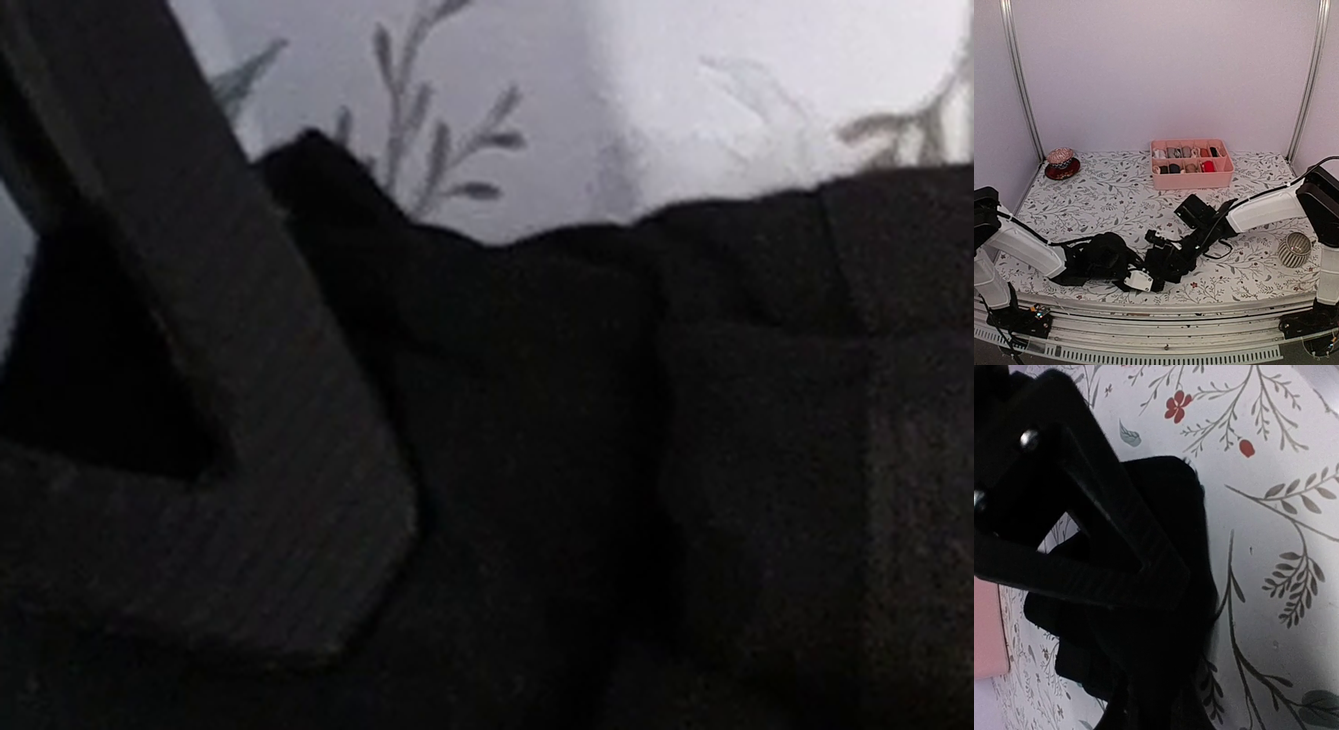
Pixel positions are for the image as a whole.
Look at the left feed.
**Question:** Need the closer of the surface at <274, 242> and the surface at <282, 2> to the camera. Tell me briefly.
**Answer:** The surface at <274, 242>, by the look of it.

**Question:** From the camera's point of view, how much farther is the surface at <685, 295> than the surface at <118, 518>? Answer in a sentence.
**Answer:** The surface at <685, 295> is farther by 1.1 in.

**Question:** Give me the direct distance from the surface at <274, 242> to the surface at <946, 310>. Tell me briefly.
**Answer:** Around 2.0 in, point to point.

